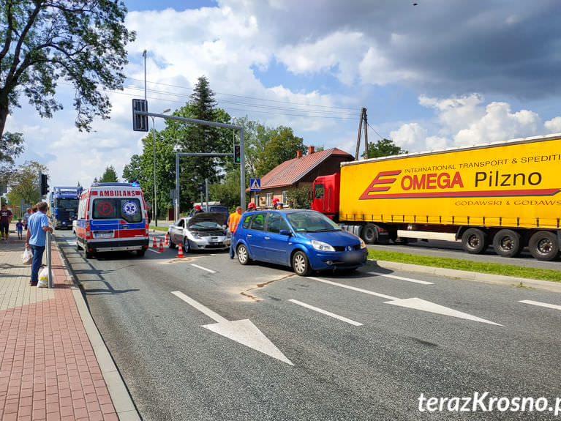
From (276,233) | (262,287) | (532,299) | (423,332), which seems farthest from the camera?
(276,233)

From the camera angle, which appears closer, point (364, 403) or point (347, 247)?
point (364, 403)

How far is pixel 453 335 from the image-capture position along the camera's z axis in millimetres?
5130

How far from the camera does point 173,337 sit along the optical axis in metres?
5.19

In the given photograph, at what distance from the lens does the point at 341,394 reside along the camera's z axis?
3.55 meters

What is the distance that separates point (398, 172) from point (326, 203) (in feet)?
16.0

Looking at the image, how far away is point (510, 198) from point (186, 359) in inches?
480

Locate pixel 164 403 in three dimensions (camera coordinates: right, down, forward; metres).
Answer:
(-0.98, 1.64, 3.45)

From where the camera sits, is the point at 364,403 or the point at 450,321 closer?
the point at 364,403

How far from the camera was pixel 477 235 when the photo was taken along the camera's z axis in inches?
572

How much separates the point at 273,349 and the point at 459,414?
2.06 metres

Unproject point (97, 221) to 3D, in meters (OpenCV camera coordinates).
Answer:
(-5.93, 0.36, 13.09)

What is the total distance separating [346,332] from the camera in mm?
5294

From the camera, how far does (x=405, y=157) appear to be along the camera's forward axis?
16741 mm

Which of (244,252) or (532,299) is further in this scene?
(244,252)

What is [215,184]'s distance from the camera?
50463 mm

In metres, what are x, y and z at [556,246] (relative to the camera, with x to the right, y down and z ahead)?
(8.11, 1.05, 12.30)

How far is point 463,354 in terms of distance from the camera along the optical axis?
4.49 meters

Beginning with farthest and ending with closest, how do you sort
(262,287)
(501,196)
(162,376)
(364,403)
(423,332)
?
(501,196)
(262,287)
(423,332)
(162,376)
(364,403)

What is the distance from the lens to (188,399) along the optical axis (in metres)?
3.51

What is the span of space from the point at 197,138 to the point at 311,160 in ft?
49.5

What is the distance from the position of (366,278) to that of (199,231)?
8.17 metres

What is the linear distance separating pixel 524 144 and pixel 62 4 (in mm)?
24071
